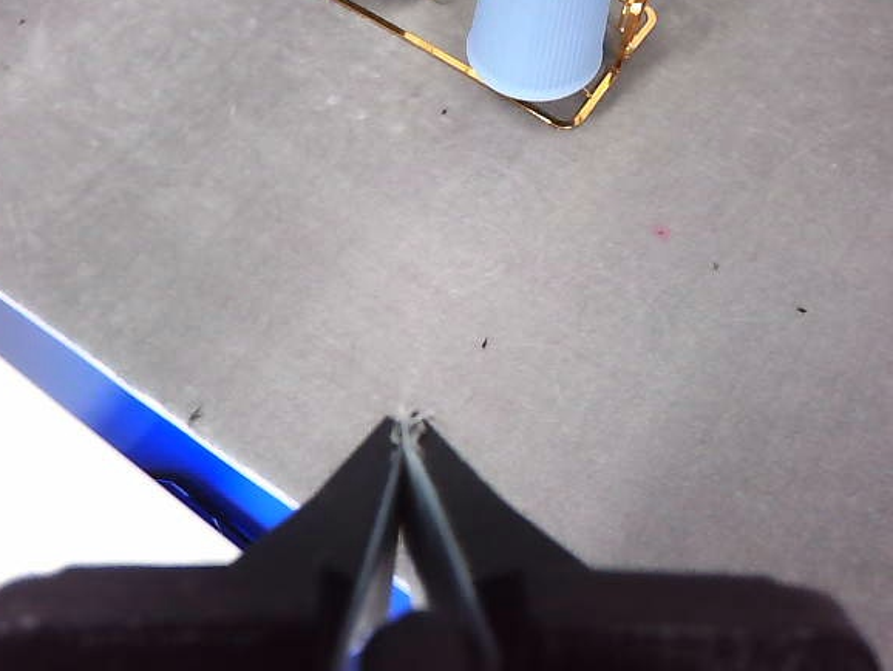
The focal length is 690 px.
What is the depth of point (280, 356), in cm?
38.8
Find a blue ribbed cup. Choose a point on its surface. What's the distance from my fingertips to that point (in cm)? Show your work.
Where the fingertips would meet: at (410, 432), depth ≈ 13.4 cm
Blue ribbed cup: at (541, 14), depth ≈ 36.5 cm
Forward = object depth - fingertip depth = 36.5 - 13.4 = 23.1 cm
Right of the fingertips ≈ 6.8 cm
Down from the fingertips ≈ -17.4 cm
Total distance = sqrt(forward^2 + right^2 + down^2) = sqrt(23.1^2 + 6.8^2 + (-17.4)^2) = 29.7 cm
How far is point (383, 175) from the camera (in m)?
0.438
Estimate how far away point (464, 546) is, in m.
0.084
